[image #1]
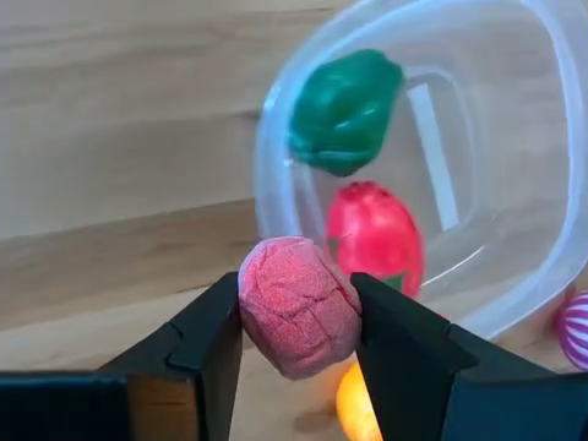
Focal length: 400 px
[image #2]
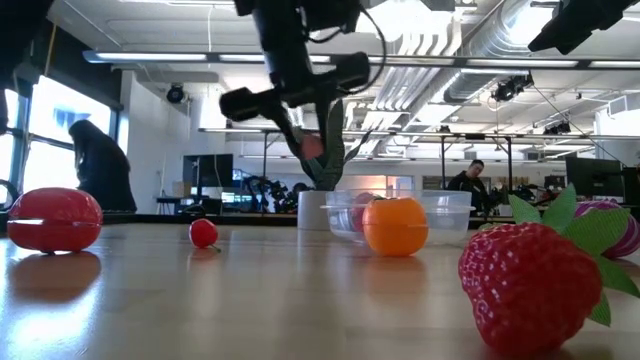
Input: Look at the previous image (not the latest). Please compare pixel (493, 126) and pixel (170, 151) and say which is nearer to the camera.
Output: pixel (170, 151)
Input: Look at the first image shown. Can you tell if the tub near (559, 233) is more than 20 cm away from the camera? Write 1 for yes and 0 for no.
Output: 1
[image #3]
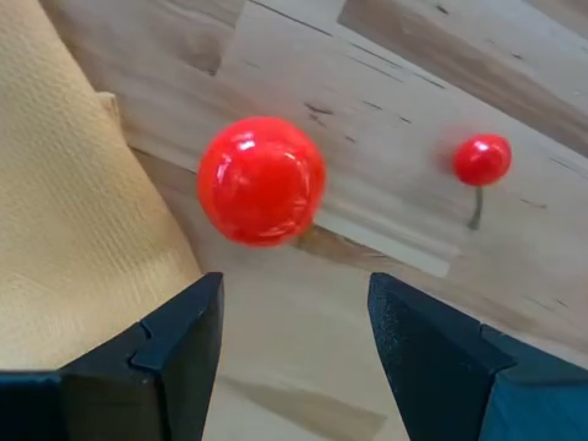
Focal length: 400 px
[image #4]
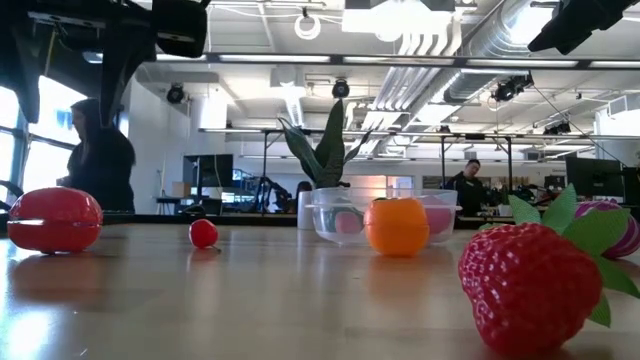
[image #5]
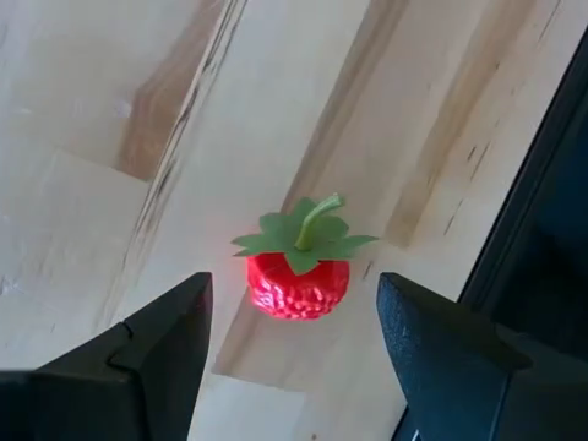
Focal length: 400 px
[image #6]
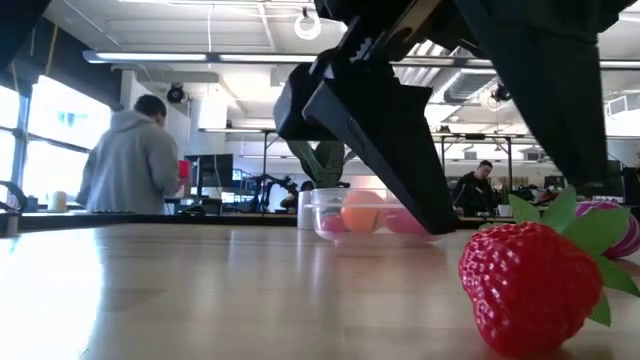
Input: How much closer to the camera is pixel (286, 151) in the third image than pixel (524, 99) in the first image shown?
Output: 8 cm
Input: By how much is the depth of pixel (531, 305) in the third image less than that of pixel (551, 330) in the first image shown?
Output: 7 cm
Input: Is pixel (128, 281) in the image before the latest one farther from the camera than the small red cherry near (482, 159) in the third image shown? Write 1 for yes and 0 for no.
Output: 0
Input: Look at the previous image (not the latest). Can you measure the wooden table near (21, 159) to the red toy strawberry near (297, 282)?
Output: ~8 cm
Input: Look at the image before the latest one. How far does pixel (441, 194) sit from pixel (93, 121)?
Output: ~11 cm
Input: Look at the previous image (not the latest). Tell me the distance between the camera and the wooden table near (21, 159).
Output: ~9 cm
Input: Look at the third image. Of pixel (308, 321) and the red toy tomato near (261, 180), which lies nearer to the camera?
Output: the red toy tomato near (261, 180)
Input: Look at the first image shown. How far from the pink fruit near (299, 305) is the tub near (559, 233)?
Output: ~26 cm
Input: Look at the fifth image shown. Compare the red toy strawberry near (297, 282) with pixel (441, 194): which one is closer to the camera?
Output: the red toy strawberry near (297, 282)
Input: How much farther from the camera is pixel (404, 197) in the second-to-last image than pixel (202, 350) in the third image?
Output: 6 cm
